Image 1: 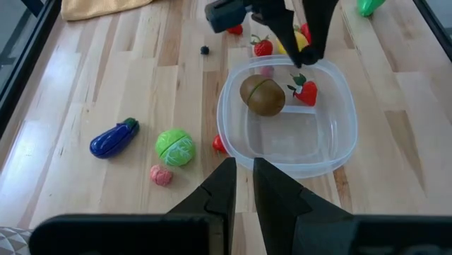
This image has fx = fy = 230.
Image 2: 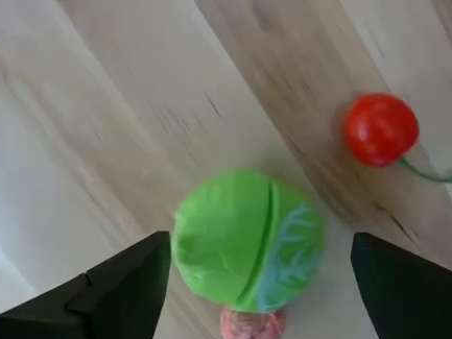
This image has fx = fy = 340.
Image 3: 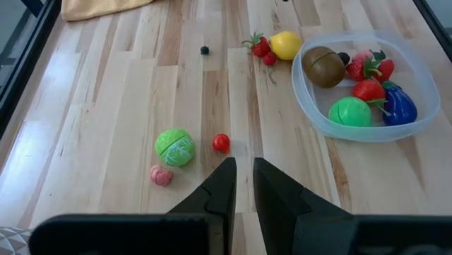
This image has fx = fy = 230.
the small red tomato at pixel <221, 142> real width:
23 millimeters
